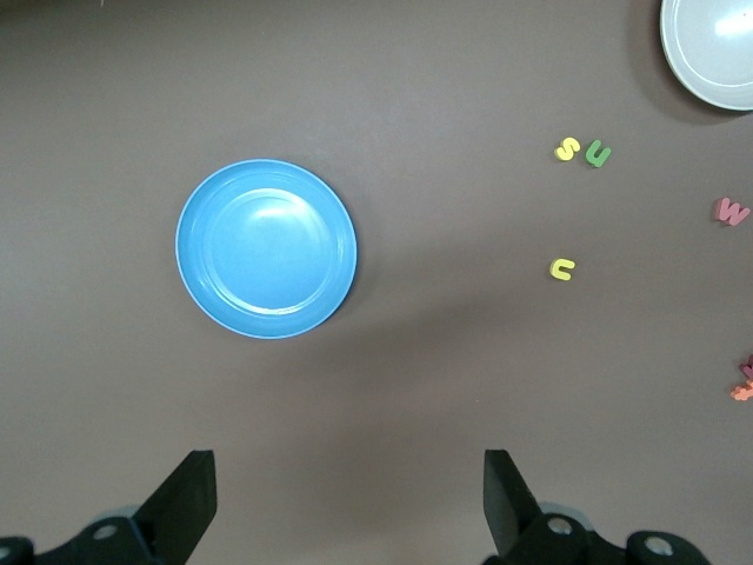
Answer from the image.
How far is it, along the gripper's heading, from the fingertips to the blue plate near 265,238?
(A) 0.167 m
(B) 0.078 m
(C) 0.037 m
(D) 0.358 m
(D)
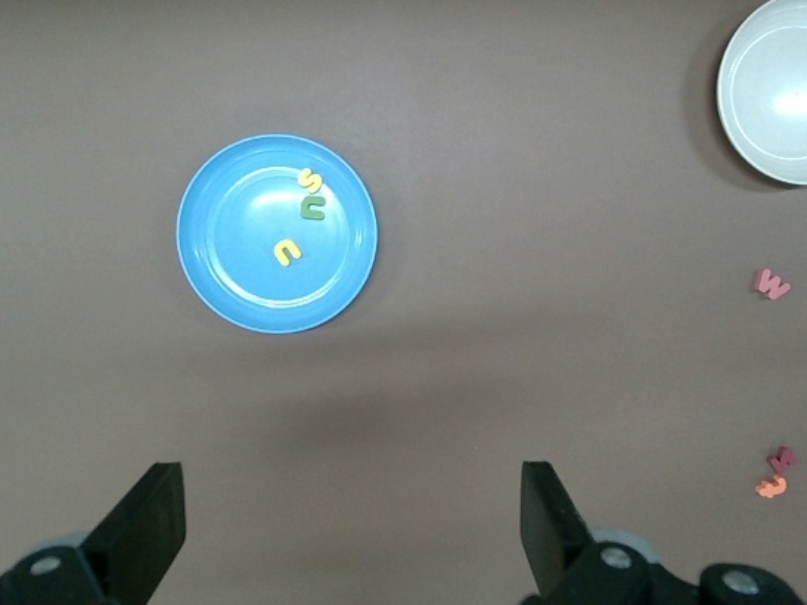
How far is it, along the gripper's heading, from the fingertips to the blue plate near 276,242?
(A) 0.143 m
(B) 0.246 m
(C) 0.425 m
(C)
